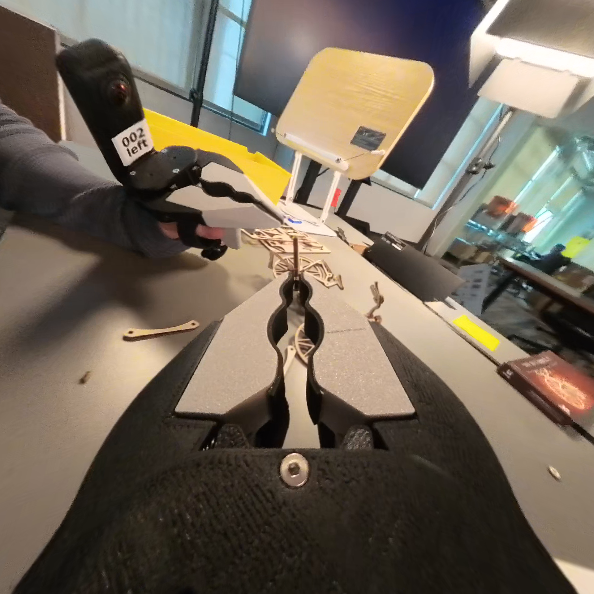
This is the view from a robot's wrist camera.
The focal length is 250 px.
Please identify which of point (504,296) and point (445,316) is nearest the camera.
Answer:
point (445,316)
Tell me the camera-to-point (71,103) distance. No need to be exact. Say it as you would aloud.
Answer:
six feet
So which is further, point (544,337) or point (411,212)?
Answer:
point (411,212)
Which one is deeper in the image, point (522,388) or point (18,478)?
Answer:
point (522,388)
